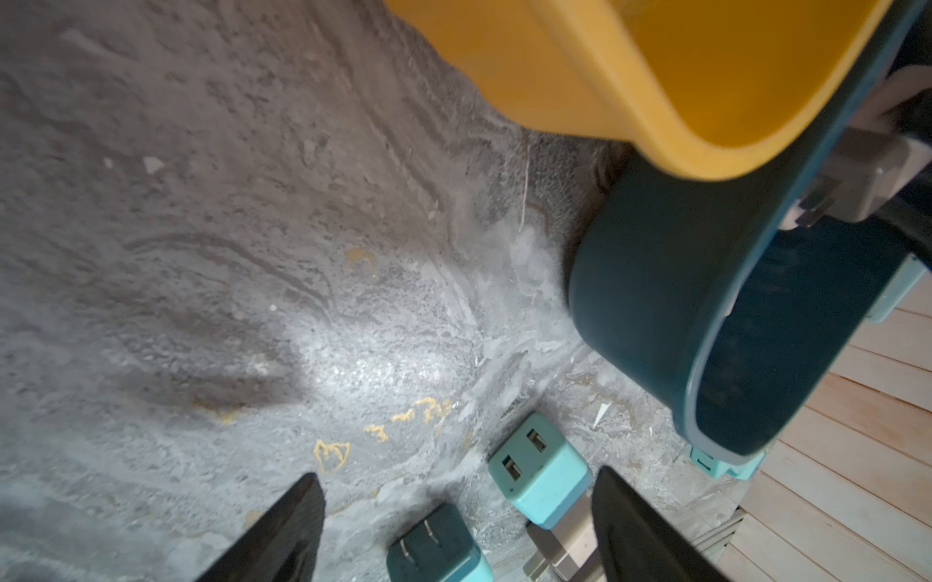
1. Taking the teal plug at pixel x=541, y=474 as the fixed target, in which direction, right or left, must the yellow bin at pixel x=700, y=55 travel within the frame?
Left.
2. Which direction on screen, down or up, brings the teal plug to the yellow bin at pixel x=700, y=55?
Up.
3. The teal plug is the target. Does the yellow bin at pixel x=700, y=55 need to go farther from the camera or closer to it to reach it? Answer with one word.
Farther.
